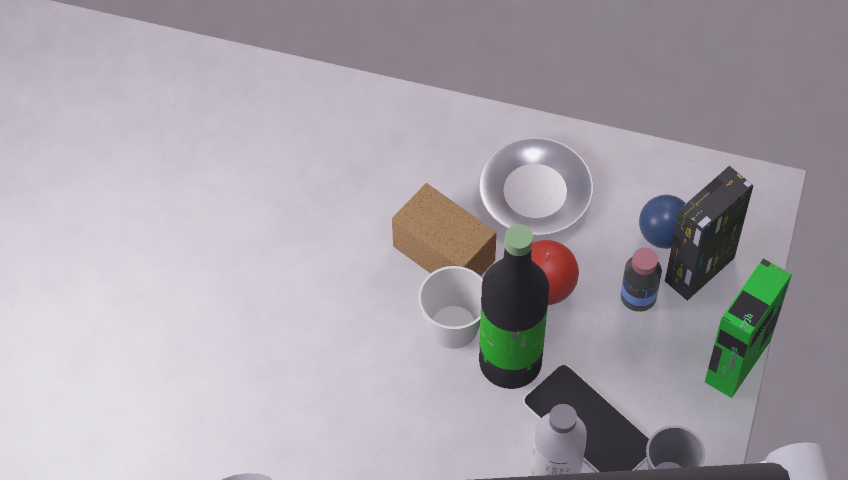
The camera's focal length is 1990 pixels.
The physical width of the bottle at x=641, y=280 comes out to 4 centimetres.
Measured in 3D, the distance from the bottle at x=641, y=280 to the plate at x=535, y=185 is 22 centimetres.
The box at x=442, y=234 lies at roughly 240 centimetres from the camera.
